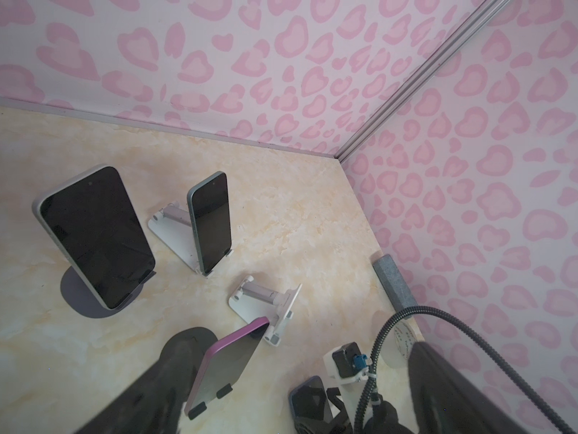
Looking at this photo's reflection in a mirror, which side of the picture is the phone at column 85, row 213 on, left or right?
right
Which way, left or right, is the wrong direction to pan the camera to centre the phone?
right
